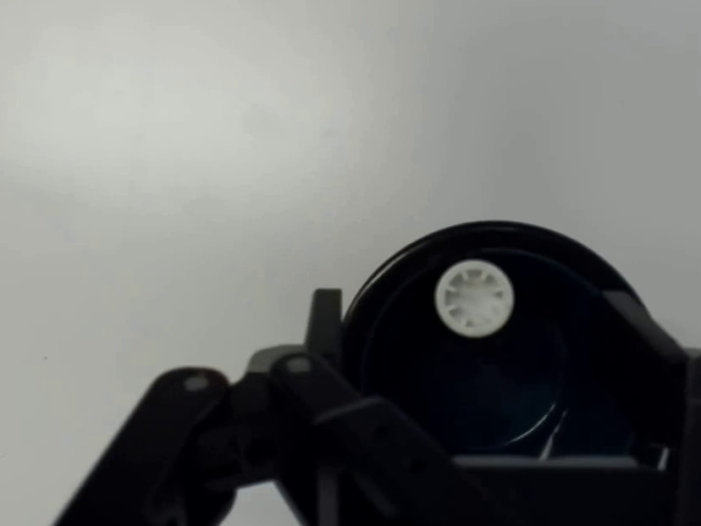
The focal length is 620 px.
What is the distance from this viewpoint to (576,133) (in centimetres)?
27.6

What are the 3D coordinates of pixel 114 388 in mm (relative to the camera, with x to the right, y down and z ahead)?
(-110, 58, 290)

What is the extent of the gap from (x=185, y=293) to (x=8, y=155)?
4.41 inches

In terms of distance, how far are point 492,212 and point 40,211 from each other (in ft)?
0.70

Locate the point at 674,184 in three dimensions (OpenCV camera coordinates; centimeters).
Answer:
(14.2, -3.5, 27.2)

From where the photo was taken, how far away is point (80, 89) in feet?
0.98

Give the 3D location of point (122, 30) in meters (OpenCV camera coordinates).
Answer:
(-0.110, -0.112, 0.297)

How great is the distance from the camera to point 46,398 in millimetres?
293

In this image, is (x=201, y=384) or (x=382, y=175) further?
(x=382, y=175)

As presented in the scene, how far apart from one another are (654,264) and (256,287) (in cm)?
17.6

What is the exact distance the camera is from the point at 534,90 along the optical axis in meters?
0.28

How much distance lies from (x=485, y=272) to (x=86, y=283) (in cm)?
21.4

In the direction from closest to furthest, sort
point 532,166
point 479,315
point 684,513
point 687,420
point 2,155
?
point 684,513
point 687,420
point 479,315
point 532,166
point 2,155

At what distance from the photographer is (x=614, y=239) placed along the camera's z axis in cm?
27.3

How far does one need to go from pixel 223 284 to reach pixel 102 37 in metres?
0.13

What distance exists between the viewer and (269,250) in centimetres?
28.6

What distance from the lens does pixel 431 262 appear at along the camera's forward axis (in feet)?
0.62

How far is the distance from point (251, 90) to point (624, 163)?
0.564 ft

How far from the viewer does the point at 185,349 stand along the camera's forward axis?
0.29 meters

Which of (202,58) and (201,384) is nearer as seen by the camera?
(201,384)

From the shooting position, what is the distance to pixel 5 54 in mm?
302

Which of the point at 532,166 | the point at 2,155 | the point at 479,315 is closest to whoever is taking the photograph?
the point at 479,315

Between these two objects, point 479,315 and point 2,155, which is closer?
point 479,315
